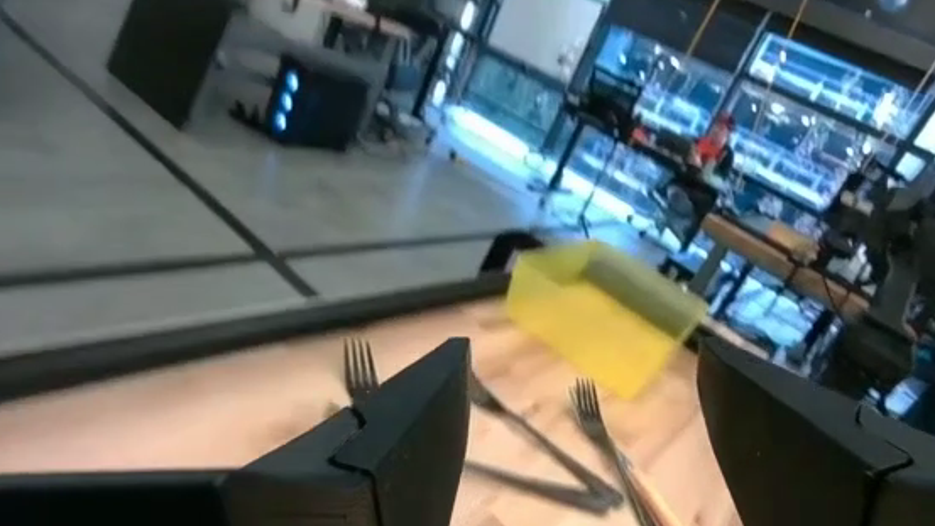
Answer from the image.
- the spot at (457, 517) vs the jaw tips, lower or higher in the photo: Lower
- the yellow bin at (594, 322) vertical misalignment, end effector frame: Down: 18.2 cm
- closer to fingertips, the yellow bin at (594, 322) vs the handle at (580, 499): The handle
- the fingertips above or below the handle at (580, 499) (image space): Above
